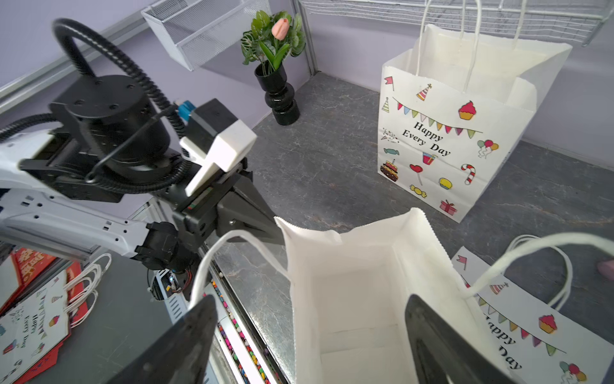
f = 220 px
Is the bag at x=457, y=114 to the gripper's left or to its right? right
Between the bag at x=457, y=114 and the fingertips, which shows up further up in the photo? the bag at x=457, y=114
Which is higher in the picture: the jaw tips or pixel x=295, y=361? the jaw tips
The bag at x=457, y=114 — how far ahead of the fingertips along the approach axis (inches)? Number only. 10.0
